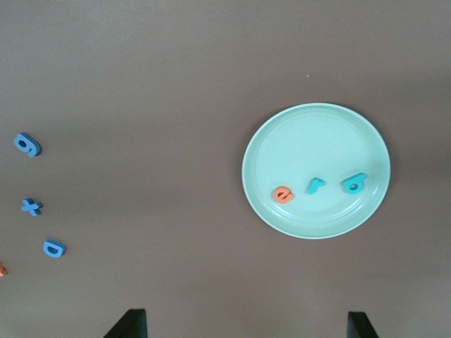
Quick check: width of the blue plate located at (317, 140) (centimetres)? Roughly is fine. ~20 centimetres.
